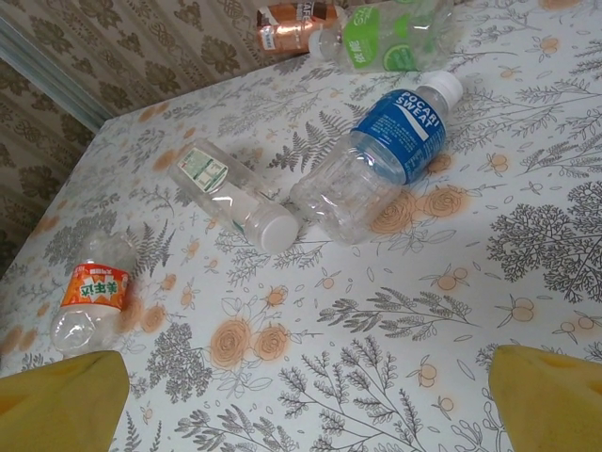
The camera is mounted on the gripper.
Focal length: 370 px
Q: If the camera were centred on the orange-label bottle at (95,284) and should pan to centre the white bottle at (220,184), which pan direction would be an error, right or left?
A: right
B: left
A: B: left
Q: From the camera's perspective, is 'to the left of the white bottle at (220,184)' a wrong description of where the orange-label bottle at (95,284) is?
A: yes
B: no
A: B: no
